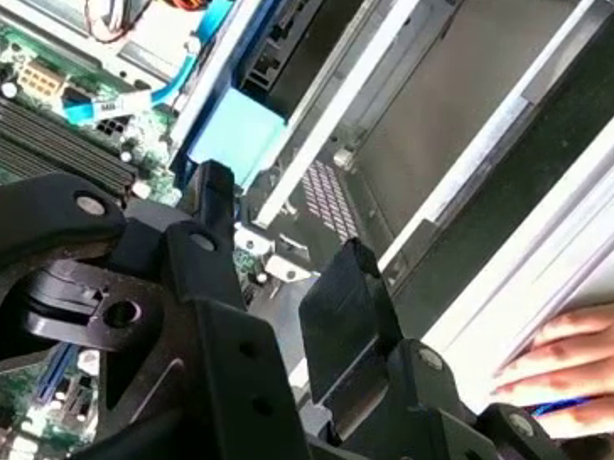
Operator: Let me know the depth of the disk seen at (314, 7).
Robot: Maybe 20.1cm.
Operator: Let me know the depth of the point at (140, 294).
Robot: Maybe 10.7cm.
Operator: Let me know the depth of the point at (130, 262).
Robot: Maybe 10.8cm.
Operator: Let me know the depth of the point at (5, 224).
Robot: Maybe 9.0cm.
Operator: Let me know the depth of the point at (518, 290).
Robot: Maybe 43.5cm.
Operator: Let me know the depth of the point at (265, 273).
Robot: Maybe 38.4cm.
Operator: the point at (334, 137) vs the point at (478, 263), which is further away
Robot: The point at (334, 137) is farther.
Operator: Could you work out the distance between the disk seen at (314, 7) and the point at (140, 294)?
Robot: approx 12.3cm
